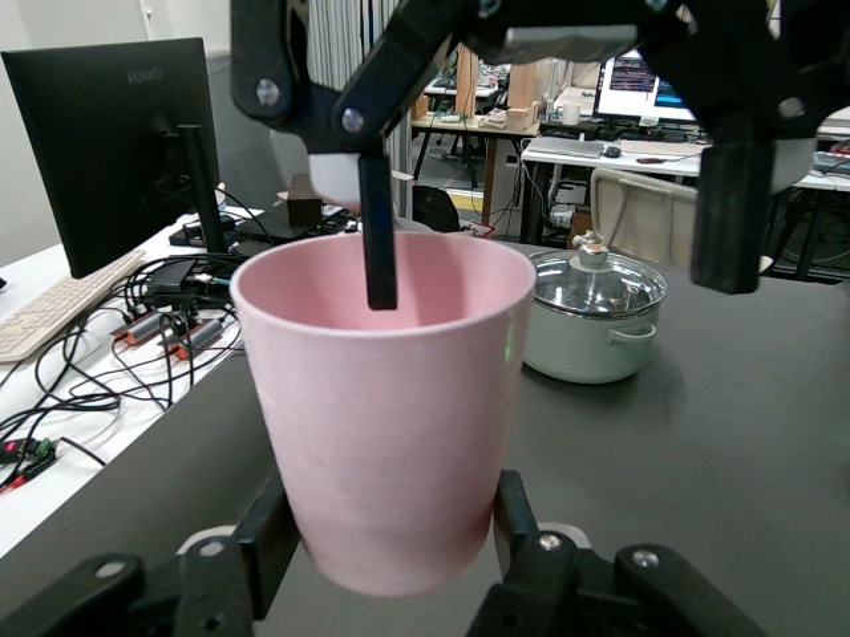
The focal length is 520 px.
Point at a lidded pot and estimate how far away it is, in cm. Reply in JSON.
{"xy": [595, 320], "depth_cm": 73.7}
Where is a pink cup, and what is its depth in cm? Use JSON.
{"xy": [385, 412], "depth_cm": 9.8}
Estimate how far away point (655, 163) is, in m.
2.047
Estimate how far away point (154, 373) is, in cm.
83.2
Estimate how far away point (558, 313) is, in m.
0.754
